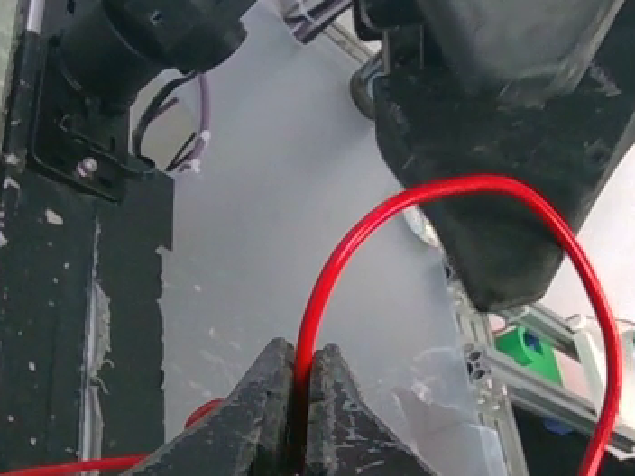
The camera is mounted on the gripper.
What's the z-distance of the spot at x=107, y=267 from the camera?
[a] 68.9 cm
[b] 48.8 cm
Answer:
b
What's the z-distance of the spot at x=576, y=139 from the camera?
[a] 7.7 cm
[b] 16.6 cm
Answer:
b
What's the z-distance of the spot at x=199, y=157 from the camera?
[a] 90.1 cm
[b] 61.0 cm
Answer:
b
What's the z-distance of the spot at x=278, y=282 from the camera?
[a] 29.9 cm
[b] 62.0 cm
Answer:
b
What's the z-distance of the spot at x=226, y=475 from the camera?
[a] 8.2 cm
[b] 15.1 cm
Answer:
a
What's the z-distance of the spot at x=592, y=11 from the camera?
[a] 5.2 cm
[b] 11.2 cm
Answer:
b
